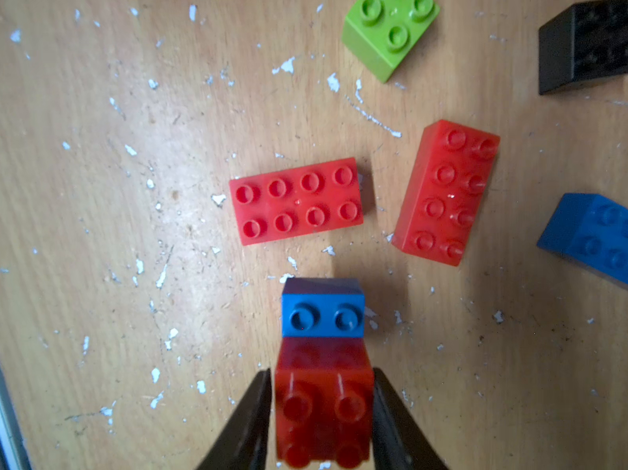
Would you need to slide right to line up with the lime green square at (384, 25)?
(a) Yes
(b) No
(a)
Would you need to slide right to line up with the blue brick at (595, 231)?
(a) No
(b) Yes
(b)
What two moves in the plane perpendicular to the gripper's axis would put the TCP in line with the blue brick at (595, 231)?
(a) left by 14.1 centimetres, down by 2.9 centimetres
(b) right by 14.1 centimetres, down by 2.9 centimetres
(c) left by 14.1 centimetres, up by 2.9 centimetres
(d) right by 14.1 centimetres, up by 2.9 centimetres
(d)
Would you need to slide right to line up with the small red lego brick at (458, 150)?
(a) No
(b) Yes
(b)
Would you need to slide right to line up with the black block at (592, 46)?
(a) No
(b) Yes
(b)
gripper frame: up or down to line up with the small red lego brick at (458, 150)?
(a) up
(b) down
(a)
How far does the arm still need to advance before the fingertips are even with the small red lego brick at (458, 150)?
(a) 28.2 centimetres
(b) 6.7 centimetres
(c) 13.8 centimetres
(b)
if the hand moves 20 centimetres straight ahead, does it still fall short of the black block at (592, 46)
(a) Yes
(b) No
(b)
